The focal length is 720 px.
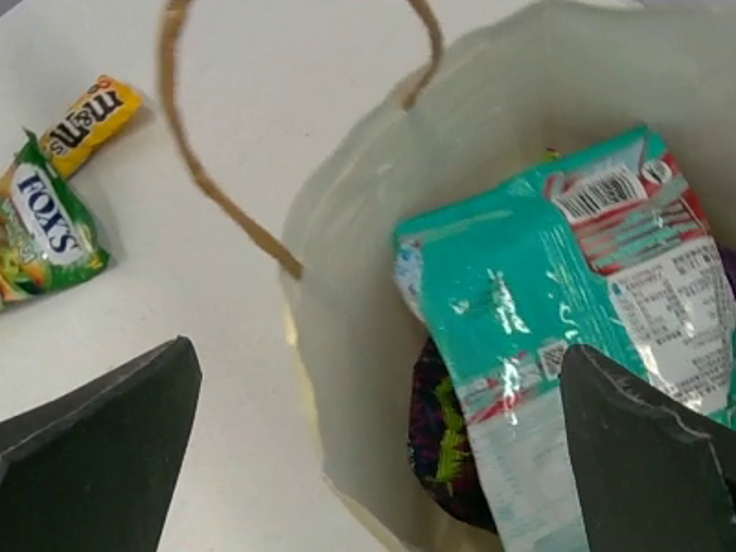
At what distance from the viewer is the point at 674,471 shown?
8.7cm

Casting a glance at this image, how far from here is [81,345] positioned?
1.881 feet

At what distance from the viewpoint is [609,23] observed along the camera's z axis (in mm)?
255

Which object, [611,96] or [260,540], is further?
[260,540]

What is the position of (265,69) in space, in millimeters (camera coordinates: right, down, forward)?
(-90, -184, 647)

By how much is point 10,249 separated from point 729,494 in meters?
0.61

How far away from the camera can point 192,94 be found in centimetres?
65.9

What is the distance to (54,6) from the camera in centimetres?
77.1

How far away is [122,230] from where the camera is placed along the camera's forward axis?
0.61 m

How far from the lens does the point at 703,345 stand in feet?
0.84

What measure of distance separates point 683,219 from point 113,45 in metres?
0.61

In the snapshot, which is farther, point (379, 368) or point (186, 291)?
point (186, 291)

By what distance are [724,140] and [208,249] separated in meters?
0.40

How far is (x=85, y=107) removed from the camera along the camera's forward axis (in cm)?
63.6

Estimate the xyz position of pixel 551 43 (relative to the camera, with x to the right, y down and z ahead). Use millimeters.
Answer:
(69, -87, 266)

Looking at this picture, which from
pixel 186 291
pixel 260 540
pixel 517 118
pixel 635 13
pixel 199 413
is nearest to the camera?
pixel 635 13

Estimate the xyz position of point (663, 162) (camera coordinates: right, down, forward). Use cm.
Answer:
(12.4, -4.8, 29.5)

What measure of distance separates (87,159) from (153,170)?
0.07 metres

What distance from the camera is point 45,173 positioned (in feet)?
1.99

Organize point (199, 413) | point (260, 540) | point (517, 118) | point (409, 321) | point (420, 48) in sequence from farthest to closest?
point (420, 48) > point (199, 413) > point (260, 540) > point (409, 321) > point (517, 118)

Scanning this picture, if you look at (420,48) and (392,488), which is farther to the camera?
(420,48)

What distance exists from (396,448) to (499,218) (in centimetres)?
10.7

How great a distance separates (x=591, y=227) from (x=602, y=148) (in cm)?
4.4
